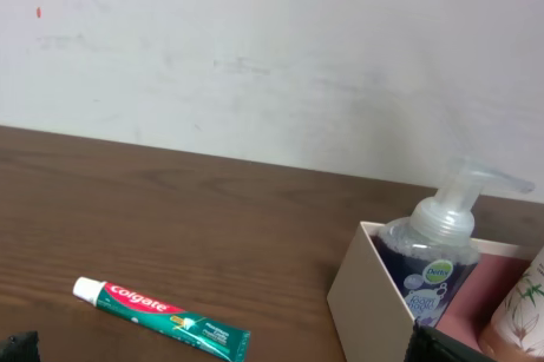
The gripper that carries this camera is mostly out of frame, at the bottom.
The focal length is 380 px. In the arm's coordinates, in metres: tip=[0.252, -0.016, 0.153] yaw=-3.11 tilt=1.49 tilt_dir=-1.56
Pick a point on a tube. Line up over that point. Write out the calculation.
Tube: at (220, 340)
Spot straight below the gripper: below the image
Gap right in the image ≈ 0.035 m
Gap up in the image ≈ 0.139 m
Image right, in the arm's axes = (cos(yaw), sin(yaw)) = (cos(-3.11), sin(-3.11)) = (-1.000, -0.032)
Image up, in the arm's axes = (-sin(yaw), cos(yaw)) = (0.032, -1.000)
Move = gap right · image right + gap up · image up = 0.035 · (-1.000, -0.032) + 0.139 · (0.032, -1.000) = (-0.031, -0.140) m
New position = tip + move = (0.252, -0.016) + (-0.031, -0.140) = (0.221, -0.156) m
Distance to move = √((-0.031)² + (-0.140)²) = 0.143 m
Lined up before the move (within 0.02 m)? 0.143 ≥ 0.02, so no
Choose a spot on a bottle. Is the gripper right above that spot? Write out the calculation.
Bottle: at (427, 252)
Spot straight below the gripper: below the image
Gap right in the image ≈ 0.173 m
Gap up in the image ≈ 0.165 m
Image right, in the arm's axes = (cos(yaw), sin(yaw)) = (cos(-3.11), sin(-3.11)) = (-1.000, -0.032)
Image up, in the arm's axes = (-sin(yaw), cos(yaw)) = (0.032, -1.000)
Move = gap right · image right + gap up · image up = 0.173 · (-1.000, -0.032) + 0.165 · (0.032, -1.000) = (-0.168, -0.171) m
New position = tip + move = (0.252, -0.016) + (-0.168, -0.171) = (0.084, -0.187) m
Distance to move = √((-0.168)² + (-0.171)²) = 0.240 m
Lined up (within 0.02 m)? 0.240 ≥ 0.02, so no
